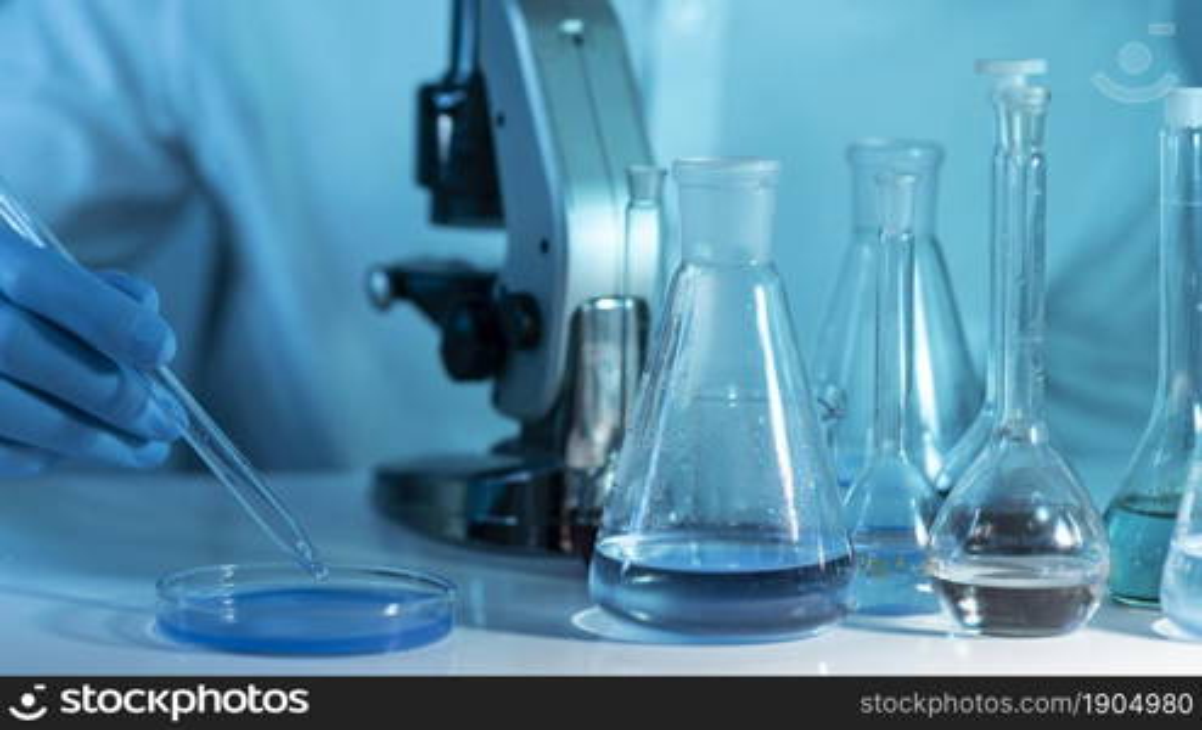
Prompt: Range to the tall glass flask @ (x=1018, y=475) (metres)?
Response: Roughly 1.032 meters.

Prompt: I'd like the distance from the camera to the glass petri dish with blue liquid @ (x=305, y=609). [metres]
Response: I'd estimate 1.048 meters.

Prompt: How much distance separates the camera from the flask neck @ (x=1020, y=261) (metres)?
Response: 1.050 meters from the camera.

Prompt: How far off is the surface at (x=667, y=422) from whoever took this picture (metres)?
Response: It's about 1.032 meters away.

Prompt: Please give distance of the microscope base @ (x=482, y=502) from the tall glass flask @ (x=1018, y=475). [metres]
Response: Close to 0.243 meters.

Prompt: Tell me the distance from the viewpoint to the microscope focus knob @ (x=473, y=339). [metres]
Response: About 1.218 meters from the camera.

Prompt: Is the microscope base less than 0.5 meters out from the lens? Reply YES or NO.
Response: NO.

